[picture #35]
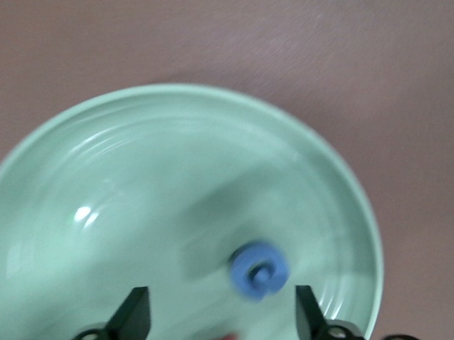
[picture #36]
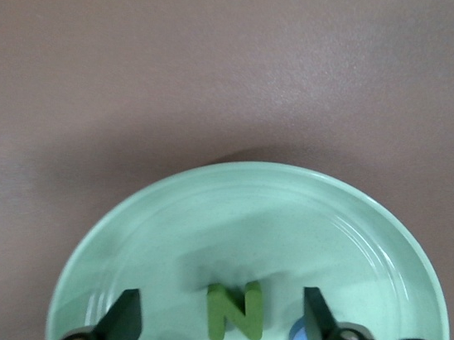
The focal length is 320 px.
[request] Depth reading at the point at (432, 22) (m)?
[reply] 0.154 meters
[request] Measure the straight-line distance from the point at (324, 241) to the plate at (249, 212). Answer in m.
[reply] 0.043 meters
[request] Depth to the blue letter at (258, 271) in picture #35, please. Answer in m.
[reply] 0.170 meters
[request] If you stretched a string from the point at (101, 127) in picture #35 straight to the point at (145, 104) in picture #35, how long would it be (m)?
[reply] 0.025 meters
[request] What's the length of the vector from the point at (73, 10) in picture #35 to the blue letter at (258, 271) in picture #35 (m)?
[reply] 0.157 meters
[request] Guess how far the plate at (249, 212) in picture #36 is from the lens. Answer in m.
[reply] 0.167 meters
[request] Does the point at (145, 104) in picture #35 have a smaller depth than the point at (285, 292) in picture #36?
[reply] yes
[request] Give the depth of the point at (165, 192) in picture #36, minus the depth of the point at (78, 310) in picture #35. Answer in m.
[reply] -0.026 meters
